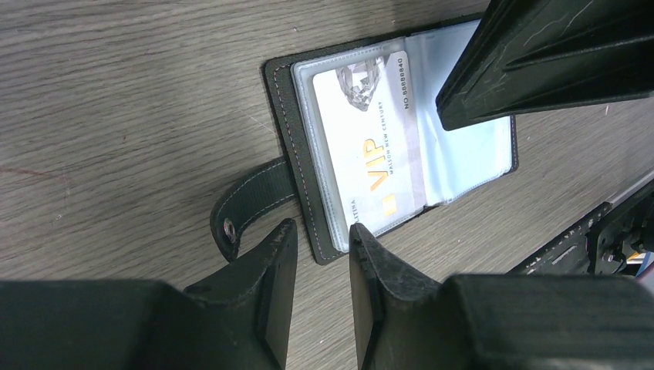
closer to camera: the card holder at (299, 165) or the table at (116, 116)?
[A] the table
[B] the card holder
Answer:
A
The whitish card at (370, 147) from the spot at pixel (432, 209), distance?
[A] 0.070 metres
[B] 0.034 metres
Answer:
A
What's the distance from my viewpoint to the spot at pixel (432, 209)?
[A] 0.208 metres
[B] 0.103 metres
[C] 0.026 metres
[D] 0.051 metres
Answer:
A
I want to know how far the strap at (247, 204) is from the camera.
[A] 0.047 metres
[B] 0.083 metres
[C] 0.146 metres
Answer:
C
I need to know if the whitish card at (370, 147) is closer than 0.22 metres to the camera.
[A] No
[B] Yes
Answer:
B
which is deeper the spot at pixel (46, 128) or the spot at pixel (463, 156)
[A] the spot at pixel (46, 128)
[B] the spot at pixel (463, 156)
Answer:
B
Tell me how far into the scene the spot at pixel (435, 220) sits, measured from the camera.
[A] 0.215 metres
[B] 0.442 metres
Answer:
A
